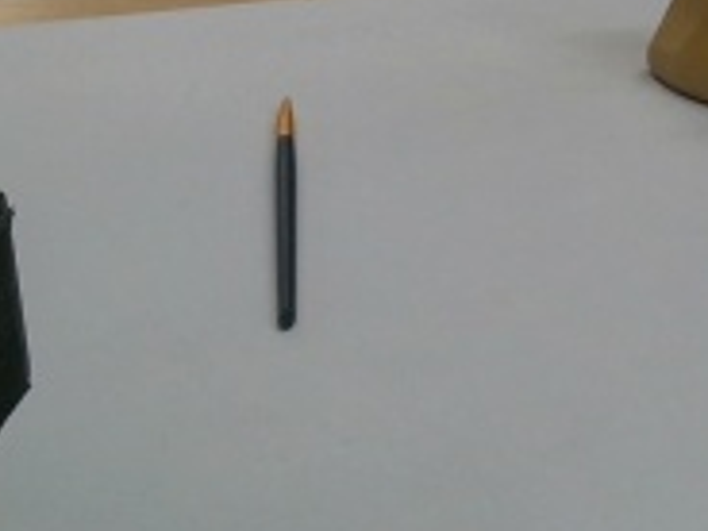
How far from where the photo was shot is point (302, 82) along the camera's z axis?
0.396 meters

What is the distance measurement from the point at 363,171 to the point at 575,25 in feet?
0.856

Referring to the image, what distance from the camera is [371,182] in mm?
325

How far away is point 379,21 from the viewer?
483 millimetres

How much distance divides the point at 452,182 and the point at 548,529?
0.530ft

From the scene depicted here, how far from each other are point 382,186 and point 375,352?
96 mm

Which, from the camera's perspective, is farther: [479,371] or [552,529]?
[479,371]

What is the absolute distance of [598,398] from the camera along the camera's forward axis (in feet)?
0.799

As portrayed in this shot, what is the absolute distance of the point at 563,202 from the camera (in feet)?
1.098

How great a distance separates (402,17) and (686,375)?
1.005ft

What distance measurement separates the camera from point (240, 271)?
0.268 meters

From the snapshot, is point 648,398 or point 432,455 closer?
point 432,455

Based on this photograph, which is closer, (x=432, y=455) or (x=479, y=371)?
(x=432, y=455)

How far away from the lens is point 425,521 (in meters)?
0.201

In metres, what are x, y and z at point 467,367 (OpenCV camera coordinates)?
(0.033, 0.029, 0.246)

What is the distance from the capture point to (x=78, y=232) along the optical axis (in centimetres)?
27.2

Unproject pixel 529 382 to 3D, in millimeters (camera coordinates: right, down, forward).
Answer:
(51, 34, 244)
